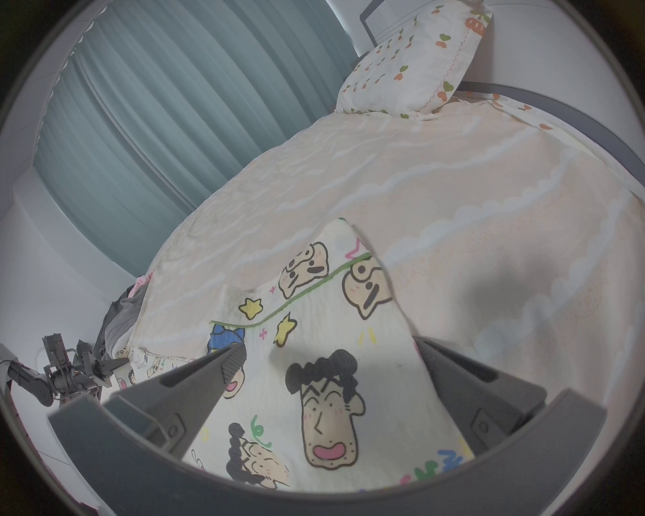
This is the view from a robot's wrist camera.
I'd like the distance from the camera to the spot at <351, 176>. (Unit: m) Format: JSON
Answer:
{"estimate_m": 0.206}
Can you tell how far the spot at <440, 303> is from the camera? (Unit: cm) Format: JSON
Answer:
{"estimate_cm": 8.1}
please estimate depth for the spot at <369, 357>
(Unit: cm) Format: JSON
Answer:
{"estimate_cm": 8.1}
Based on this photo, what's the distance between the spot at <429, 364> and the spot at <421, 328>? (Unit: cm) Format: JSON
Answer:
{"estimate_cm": 2.0}
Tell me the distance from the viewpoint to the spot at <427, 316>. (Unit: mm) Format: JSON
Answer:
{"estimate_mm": 81}
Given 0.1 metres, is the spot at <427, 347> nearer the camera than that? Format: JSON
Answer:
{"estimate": true}
